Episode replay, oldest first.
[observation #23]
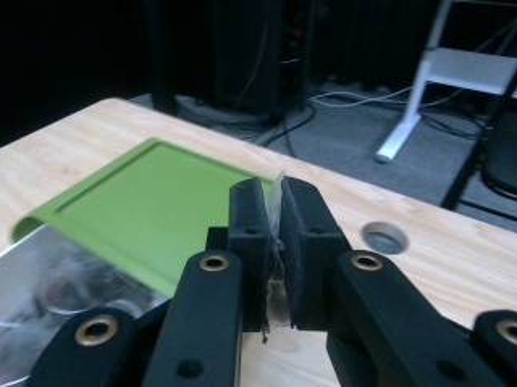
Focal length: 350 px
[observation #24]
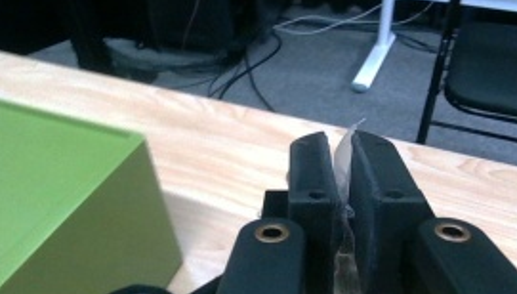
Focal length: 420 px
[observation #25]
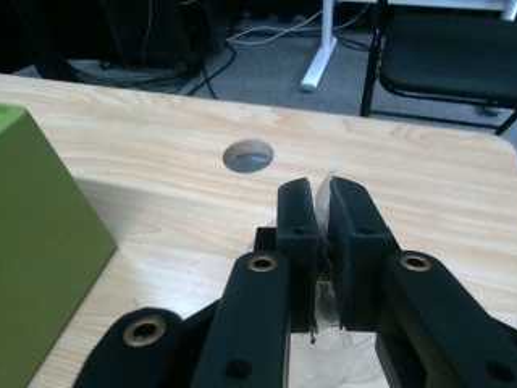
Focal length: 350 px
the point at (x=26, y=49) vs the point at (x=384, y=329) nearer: point at (x=384, y=329)
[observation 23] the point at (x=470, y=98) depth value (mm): 1752
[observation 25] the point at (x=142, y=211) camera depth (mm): 307
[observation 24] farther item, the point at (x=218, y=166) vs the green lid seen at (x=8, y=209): point at (x=218, y=166)
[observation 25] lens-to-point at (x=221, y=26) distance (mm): 1622
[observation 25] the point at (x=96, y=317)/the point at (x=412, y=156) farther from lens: point at (x=412, y=156)
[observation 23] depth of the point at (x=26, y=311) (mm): 216
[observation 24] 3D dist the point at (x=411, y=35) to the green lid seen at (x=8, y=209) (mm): 1892
